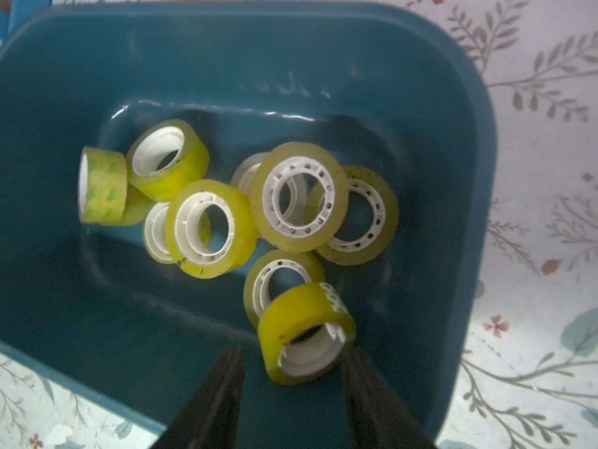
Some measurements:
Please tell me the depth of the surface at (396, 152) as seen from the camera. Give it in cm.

roughly 14.3 cm

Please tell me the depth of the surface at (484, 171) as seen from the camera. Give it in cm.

roughly 7.9 cm

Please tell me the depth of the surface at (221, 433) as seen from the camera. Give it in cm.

roughly 7.9 cm

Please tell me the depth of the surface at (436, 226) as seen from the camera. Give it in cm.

roughly 10.3 cm

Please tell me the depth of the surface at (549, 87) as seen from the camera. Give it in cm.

roughly 13.4 cm

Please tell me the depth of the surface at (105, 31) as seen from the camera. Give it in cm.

roughly 12.7 cm

